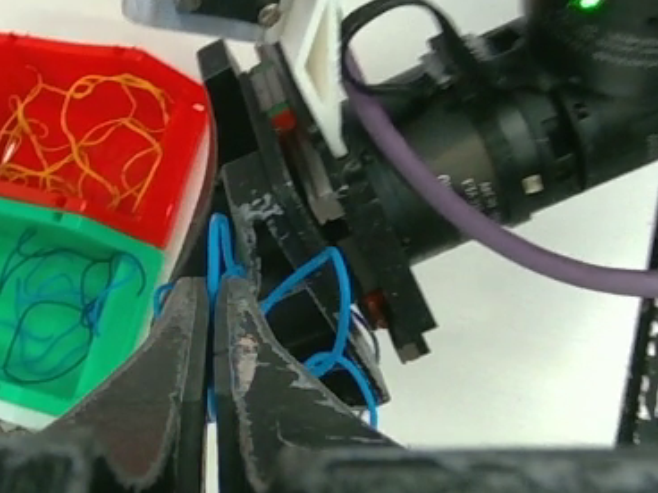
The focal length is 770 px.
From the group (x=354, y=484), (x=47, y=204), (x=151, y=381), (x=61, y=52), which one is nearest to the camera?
(x=354, y=484)

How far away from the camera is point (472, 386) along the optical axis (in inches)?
19.28

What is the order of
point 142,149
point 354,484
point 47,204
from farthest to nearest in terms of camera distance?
point 142,149 → point 47,204 → point 354,484

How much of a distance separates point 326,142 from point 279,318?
0.054 metres

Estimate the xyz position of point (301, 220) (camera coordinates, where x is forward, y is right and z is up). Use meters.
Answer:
(0.200, -0.008, 0.007)

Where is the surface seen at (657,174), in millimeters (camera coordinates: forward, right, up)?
(513, 203, 47)

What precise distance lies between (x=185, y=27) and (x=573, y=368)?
376 mm

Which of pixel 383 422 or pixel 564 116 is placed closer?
pixel 564 116

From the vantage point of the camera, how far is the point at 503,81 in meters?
0.220

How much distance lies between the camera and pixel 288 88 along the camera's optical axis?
0.212 meters

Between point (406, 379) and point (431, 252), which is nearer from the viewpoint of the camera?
point (431, 252)

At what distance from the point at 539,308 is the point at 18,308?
355 millimetres

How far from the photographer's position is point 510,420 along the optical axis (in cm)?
48.2

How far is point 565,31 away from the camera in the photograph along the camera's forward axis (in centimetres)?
17.8

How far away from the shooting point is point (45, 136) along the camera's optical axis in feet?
1.868

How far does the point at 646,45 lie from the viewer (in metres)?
0.169

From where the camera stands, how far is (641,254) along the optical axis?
1.640 feet

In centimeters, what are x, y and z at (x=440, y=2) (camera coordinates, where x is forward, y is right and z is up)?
(56.7, 8.0, 17.8)

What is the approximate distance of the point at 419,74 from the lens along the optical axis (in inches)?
9.28

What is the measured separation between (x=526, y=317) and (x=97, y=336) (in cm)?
26.7

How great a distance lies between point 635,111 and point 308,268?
0.309 ft

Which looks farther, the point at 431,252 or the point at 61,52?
the point at 61,52

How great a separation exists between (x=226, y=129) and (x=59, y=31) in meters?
0.445
